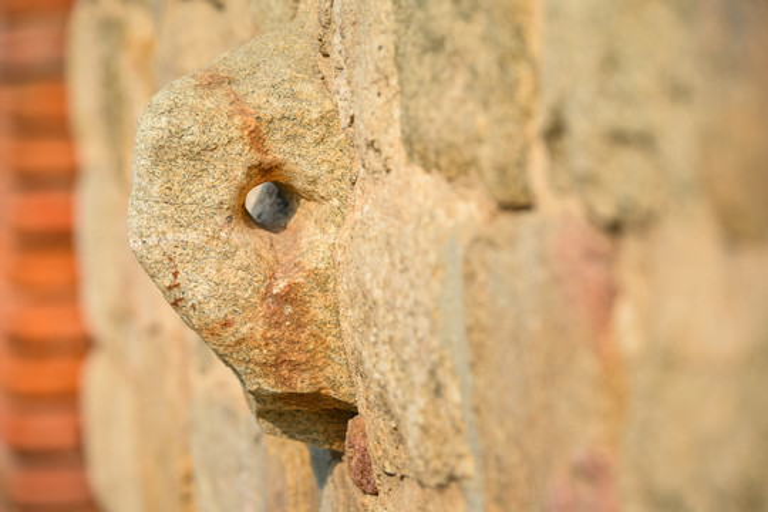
The red brick @ (47, 324) has a depth from the camera of 2.07 m.
